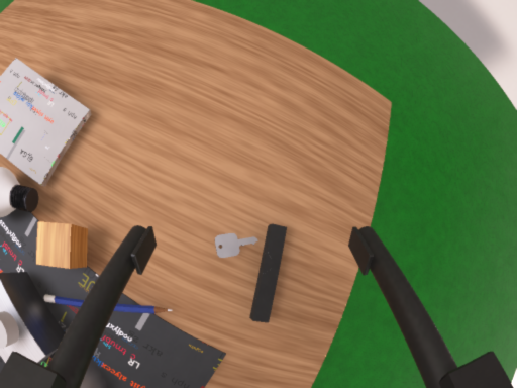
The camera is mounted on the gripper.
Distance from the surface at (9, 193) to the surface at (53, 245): 81 mm
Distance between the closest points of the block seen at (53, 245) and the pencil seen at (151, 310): 35 mm
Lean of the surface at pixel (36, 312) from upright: 0 degrees
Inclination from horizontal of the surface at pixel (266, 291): 0 degrees
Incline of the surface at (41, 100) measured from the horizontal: 19 degrees
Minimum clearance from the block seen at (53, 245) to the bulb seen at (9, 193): 24 mm
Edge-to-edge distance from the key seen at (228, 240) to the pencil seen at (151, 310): 73 mm
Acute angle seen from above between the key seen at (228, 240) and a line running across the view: 11 degrees
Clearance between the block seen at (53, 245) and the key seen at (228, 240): 138 mm
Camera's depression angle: 70 degrees
